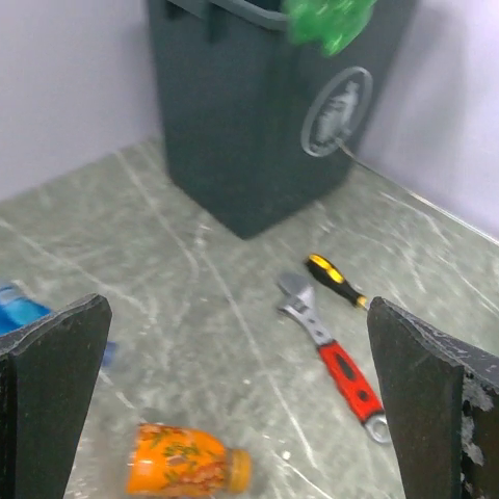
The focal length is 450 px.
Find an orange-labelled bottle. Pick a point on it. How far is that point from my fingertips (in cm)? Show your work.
Where the fingertips would meet: pixel (237, 305), depth ≈ 14.9 cm
Orange-labelled bottle: pixel (181, 465), depth ≈ 40.2 cm
Forward = object depth - fingertip depth = 40.2 - 14.9 = 25.3 cm
Right of the fingertips ≈ -6.1 cm
Down from the fingertips ≈ 17.4 cm
Distance = √(forward² + right² + down²) = √(25.3² + (-6.1)² + 17.4²) = 31.3 cm
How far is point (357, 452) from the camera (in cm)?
49.1
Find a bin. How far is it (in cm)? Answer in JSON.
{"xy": [264, 101], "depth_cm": 49.6}
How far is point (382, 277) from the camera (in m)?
0.671
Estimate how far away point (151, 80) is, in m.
0.789
